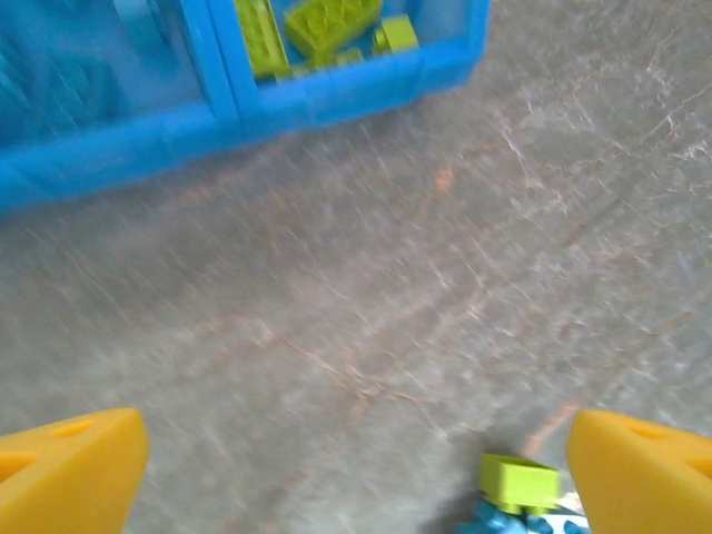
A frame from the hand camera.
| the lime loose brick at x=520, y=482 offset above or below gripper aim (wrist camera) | down by 5.1 in |
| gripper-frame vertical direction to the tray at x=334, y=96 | up |
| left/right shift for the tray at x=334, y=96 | left by 0.5 in |
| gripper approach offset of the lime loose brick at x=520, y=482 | 3.5 in |
